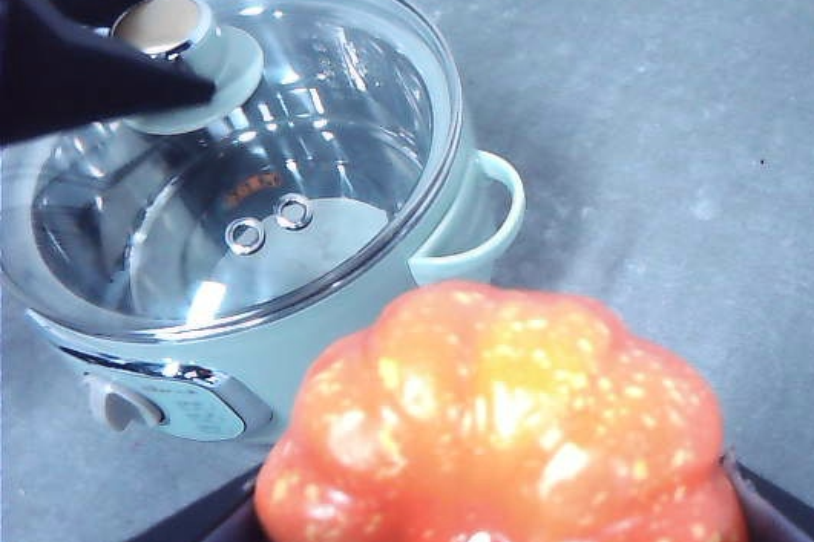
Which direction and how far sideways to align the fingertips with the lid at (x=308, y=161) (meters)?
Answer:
0.127 m to the left
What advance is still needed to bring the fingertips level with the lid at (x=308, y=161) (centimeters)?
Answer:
roughly 35.6 cm
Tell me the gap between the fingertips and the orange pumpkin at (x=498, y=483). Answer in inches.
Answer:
roughly 1.8 in
